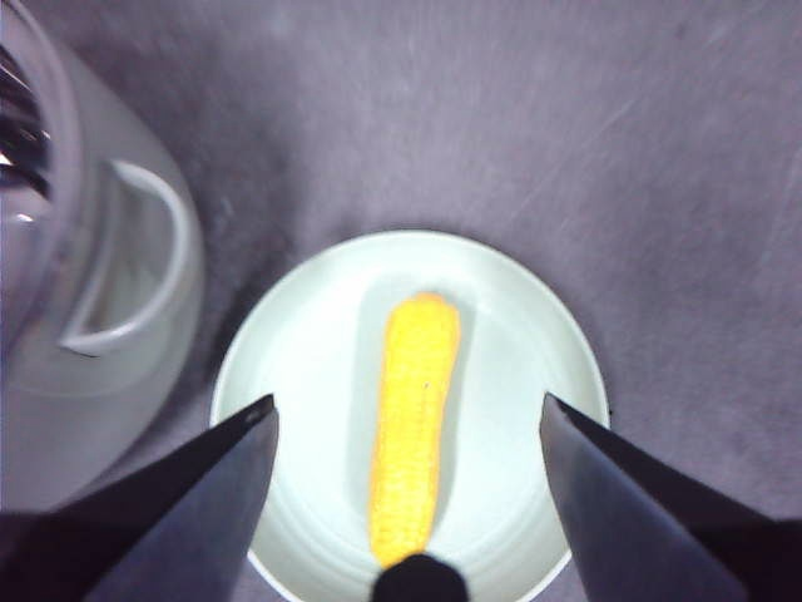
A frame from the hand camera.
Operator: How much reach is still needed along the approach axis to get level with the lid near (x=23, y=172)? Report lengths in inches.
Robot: 8 in
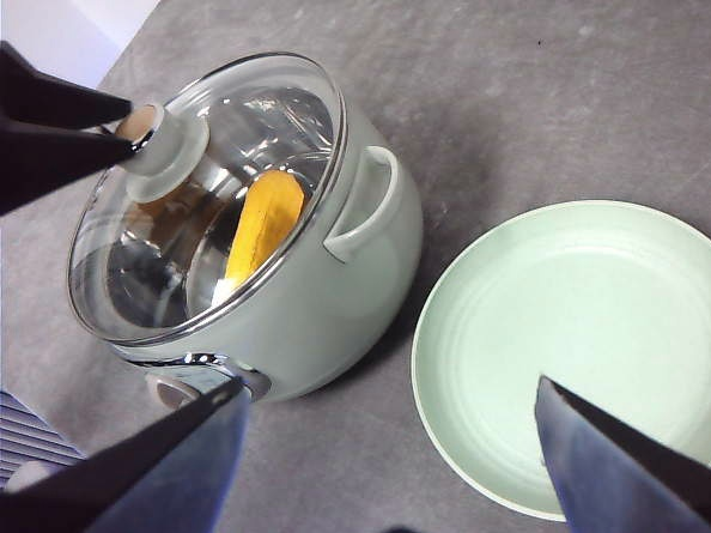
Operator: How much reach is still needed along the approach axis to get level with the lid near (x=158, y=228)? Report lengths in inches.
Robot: 13 in
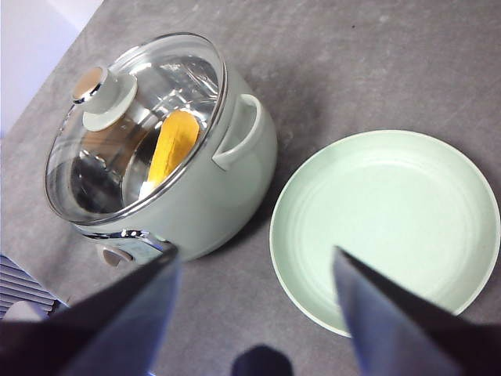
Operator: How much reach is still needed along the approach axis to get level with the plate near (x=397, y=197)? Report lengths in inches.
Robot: 8 in
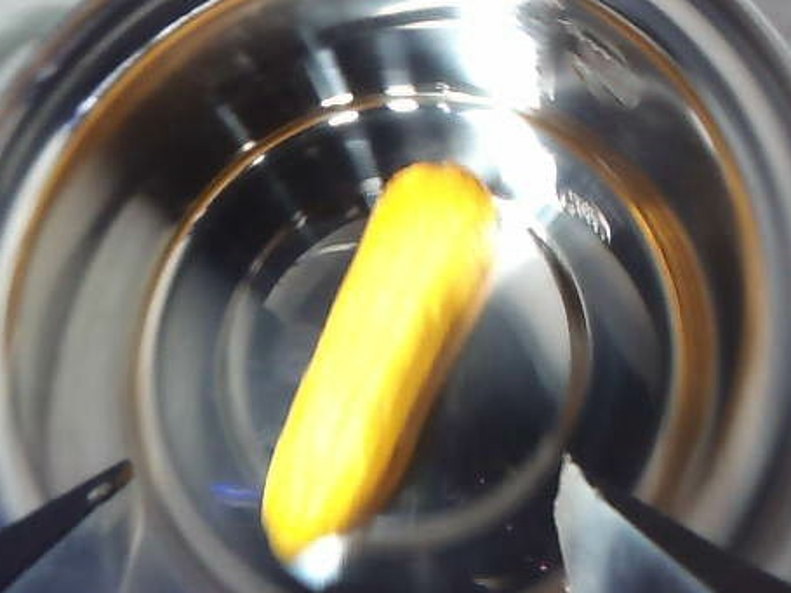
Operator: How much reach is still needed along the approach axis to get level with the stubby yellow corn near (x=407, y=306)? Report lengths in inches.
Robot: 4 in
